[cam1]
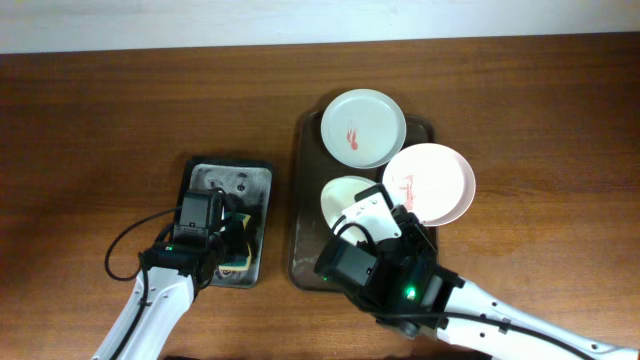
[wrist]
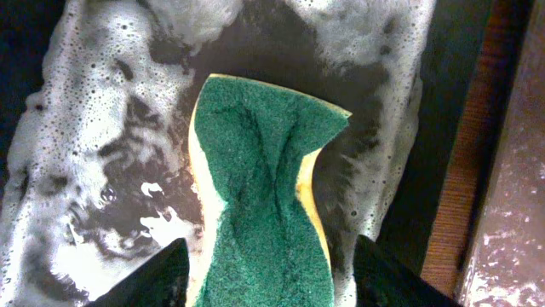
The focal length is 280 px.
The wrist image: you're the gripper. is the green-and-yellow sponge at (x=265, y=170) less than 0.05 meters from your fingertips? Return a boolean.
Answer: true
